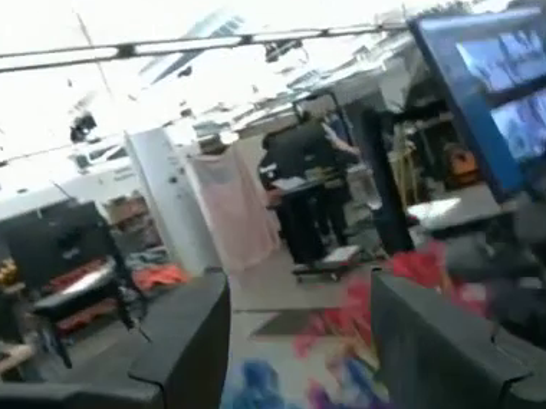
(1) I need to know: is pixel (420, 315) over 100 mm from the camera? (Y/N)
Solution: N.
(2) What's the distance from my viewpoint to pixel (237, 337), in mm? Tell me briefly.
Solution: The camera is separated from pixel (237, 337) by 3887 mm.
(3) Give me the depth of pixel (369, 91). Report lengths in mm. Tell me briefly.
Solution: Pixel (369, 91) lies at roughly 5497 mm from the camera.
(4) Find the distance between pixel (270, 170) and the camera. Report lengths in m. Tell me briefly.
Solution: The depth of pixel (270, 170) is 4.418 m.
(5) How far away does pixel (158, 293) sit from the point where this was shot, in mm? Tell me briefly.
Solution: Pixel (158, 293) lies at roughly 4956 mm from the camera.
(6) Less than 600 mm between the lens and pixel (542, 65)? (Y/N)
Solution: N.
